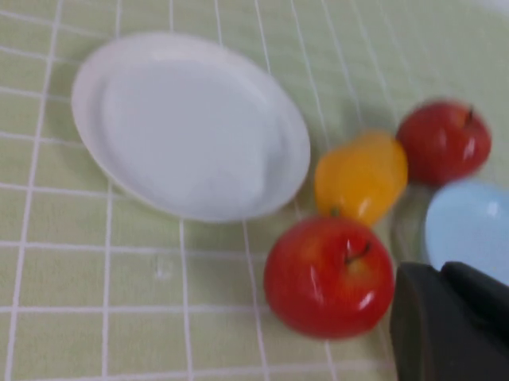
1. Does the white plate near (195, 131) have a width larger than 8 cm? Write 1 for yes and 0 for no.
1
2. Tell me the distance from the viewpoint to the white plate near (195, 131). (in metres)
Roughly 0.380 m.
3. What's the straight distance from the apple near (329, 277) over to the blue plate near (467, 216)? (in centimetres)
Roughly 22.6 cm.
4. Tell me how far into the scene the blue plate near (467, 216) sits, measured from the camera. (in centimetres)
Roughly 43.9 cm.
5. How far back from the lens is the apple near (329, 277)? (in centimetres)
Roughly 27.4 cm.
